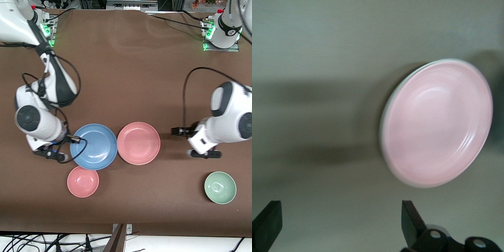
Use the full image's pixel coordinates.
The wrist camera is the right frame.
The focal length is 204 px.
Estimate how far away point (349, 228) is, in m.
0.365
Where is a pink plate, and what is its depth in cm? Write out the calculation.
Location: (437, 123)
Endpoints: (389, 169), (483, 75)
Size in the image = √((483 - 389)² + (169 - 75)²) = 133 px
Actual size ≈ 20.0 cm
Depth = focal length × actual size / size in the image = 204 × 20.0 / 133 = 30.7 cm
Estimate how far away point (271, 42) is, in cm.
24.1
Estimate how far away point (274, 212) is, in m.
0.138
